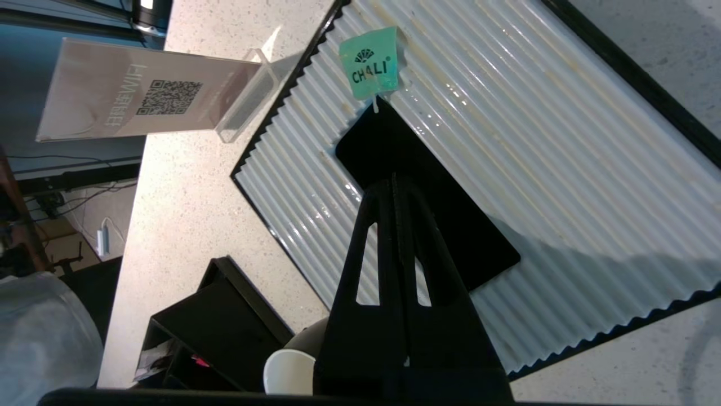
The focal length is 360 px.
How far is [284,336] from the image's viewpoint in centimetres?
40.3

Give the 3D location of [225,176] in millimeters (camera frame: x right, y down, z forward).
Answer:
(-153, -31, 405)

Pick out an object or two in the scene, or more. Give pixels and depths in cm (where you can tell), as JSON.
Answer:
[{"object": "green tag", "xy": [369, 62], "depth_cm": 11.8}, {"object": "acrylic sign", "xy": [135, 93]}]

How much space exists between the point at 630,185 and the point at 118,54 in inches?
11.10

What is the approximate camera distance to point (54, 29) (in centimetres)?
115.2

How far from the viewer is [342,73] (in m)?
0.126

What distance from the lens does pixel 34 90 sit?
1212 mm

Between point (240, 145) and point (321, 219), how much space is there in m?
0.269

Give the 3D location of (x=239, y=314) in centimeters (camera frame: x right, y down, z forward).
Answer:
(-13.4, 12.0, 39.5)

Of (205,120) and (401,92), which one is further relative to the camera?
(205,120)

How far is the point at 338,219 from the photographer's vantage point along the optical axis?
0.462ft

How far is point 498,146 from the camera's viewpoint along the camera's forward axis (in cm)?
10.4

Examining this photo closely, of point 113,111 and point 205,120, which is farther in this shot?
point 205,120

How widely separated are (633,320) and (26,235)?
1307 millimetres

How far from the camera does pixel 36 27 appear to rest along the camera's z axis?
3.668ft

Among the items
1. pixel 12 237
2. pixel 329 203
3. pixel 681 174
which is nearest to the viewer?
pixel 681 174

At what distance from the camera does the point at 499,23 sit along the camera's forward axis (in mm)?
97

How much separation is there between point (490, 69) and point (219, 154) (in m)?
0.357
